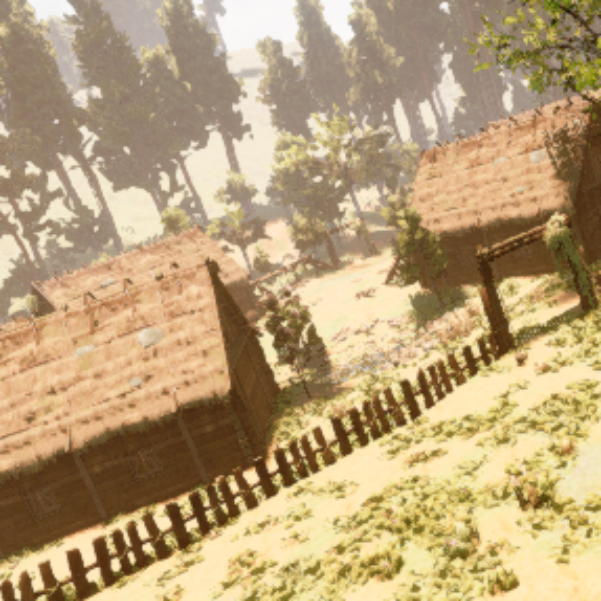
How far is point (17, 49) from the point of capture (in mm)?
82914

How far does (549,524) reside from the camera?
1184cm

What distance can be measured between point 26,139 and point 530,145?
59.9 metres

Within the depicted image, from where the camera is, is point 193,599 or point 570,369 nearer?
point 193,599

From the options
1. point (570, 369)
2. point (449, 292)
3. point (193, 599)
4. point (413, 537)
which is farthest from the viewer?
point (449, 292)

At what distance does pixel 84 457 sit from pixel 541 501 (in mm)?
19636

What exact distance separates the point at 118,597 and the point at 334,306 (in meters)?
30.8

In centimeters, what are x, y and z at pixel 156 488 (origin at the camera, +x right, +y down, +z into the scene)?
(-525, 722, 2781)

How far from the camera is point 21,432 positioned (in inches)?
1100

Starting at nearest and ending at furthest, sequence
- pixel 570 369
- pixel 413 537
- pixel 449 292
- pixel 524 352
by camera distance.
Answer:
pixel 413 537 < pixel 570 369 < pixel 524 352 < pixel 449 292

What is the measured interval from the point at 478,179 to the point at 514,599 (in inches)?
1167

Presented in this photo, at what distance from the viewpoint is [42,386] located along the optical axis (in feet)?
94.1

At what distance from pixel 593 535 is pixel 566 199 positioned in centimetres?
2357

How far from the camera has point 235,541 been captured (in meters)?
17.7

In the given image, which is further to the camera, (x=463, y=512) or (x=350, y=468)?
(x=350, y=468)

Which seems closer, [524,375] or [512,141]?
[524,375]

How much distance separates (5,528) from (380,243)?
47.0 metres

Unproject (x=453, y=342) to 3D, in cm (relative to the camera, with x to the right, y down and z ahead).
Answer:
(765, 204, 3220)

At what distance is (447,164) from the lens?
39.7m

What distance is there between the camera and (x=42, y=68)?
82196mm

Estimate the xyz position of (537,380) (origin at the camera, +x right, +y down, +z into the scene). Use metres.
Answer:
(7.05, 2.35, 18.98)

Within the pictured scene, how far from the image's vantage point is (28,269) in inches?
3153

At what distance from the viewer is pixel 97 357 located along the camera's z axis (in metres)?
28.8
